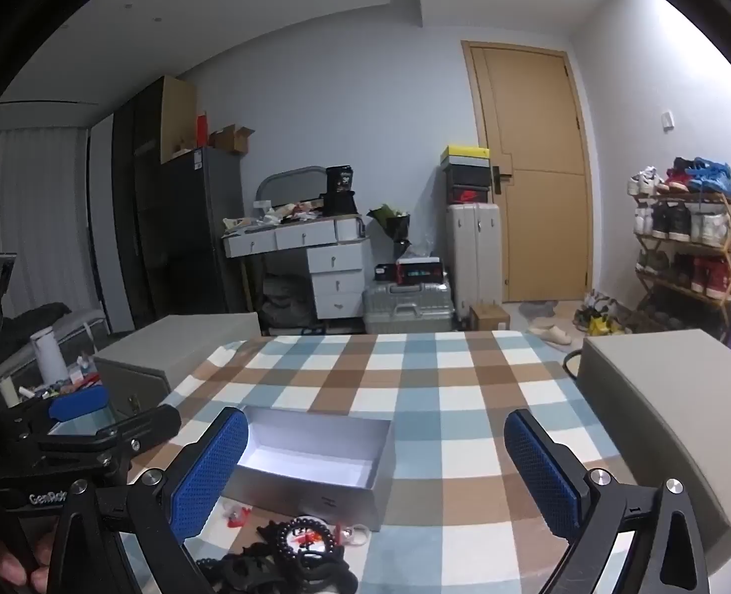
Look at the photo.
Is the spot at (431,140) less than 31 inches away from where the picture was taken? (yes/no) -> No.
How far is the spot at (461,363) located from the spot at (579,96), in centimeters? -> 253.8 centimeters.
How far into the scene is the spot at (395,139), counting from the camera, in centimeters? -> 200.3 centimeters.
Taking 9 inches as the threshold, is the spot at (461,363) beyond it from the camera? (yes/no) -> Yes.
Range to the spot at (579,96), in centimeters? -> 158.8 centimeters.
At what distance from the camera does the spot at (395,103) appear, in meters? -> 1.929 meters.
